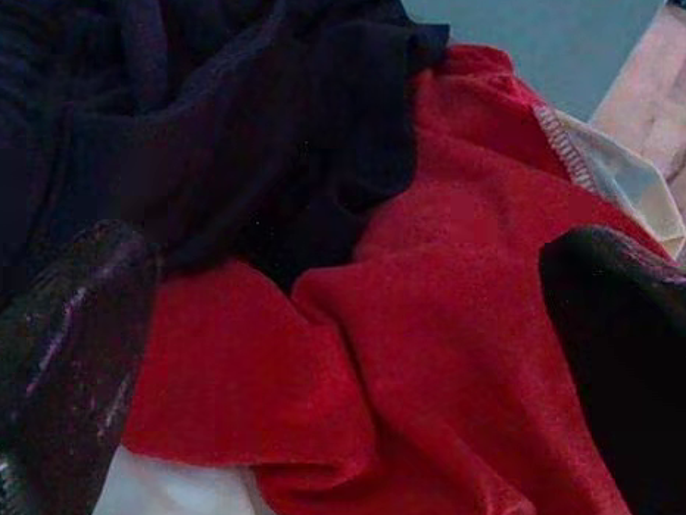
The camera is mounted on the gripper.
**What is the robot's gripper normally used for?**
It is used for grasping and moving objects.

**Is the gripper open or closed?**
It is open

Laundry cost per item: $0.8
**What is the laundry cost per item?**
$0.8 per item

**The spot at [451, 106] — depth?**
211 millimetres.

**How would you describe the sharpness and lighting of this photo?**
The photo is rather soft and grainy, with dark areas that show little detail.

